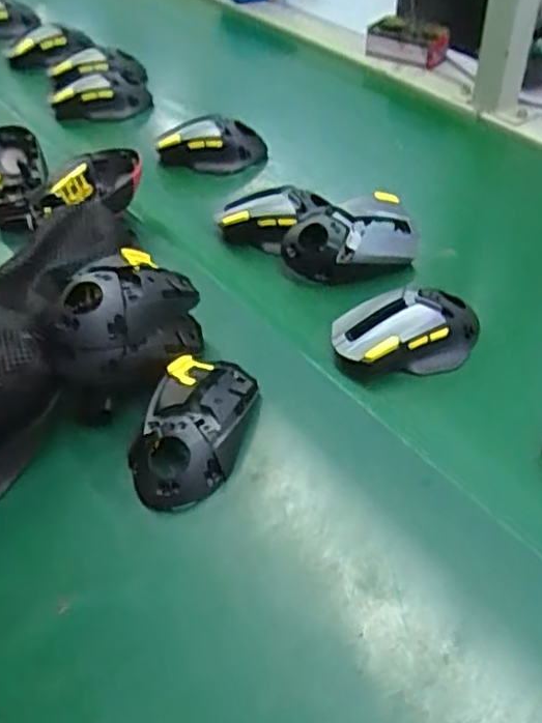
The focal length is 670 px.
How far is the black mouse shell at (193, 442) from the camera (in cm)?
45.5
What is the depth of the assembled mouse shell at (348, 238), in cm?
57.2
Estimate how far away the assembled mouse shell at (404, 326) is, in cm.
51.1
